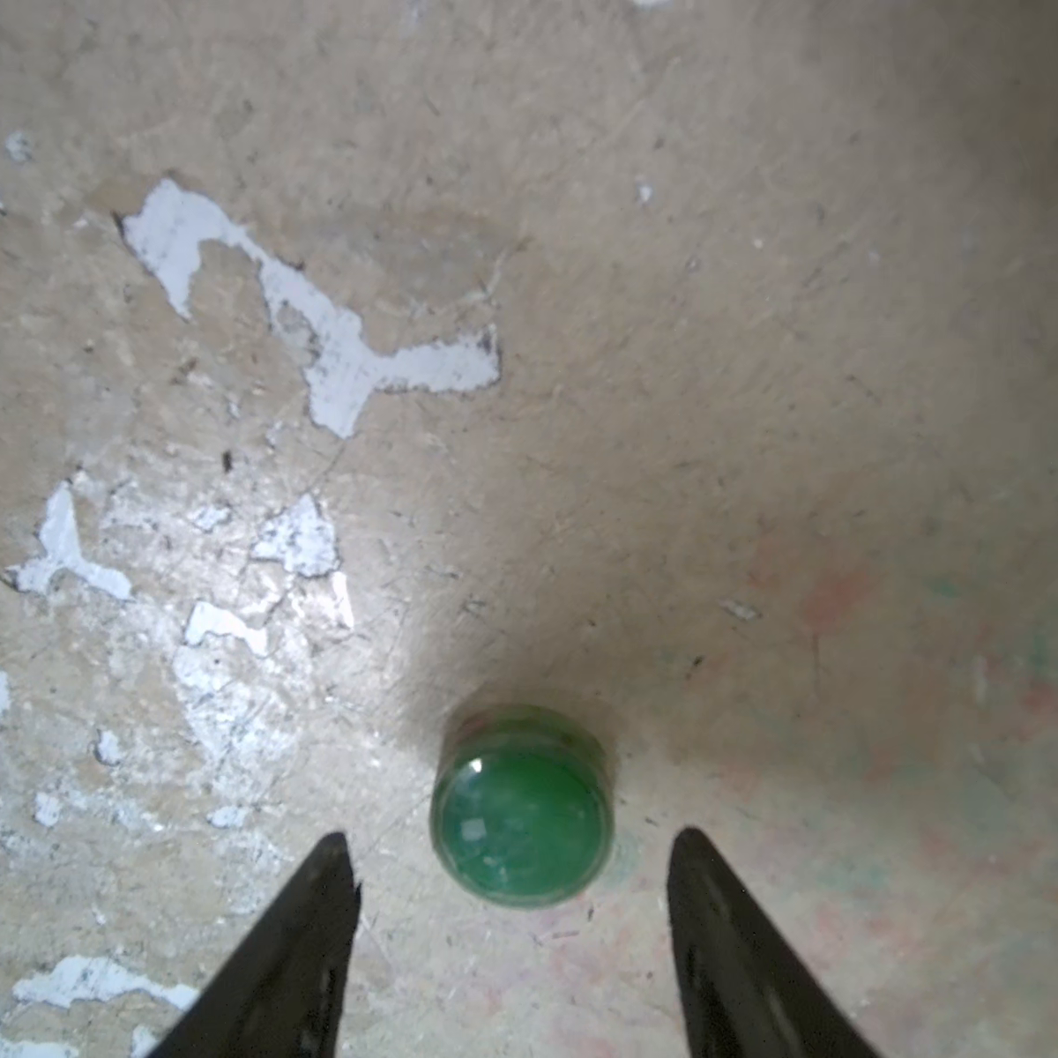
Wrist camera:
**Question:** I'm wondering whether the lid is less wide than 2 cm. Reply YES or NO.
**Answer:** NO

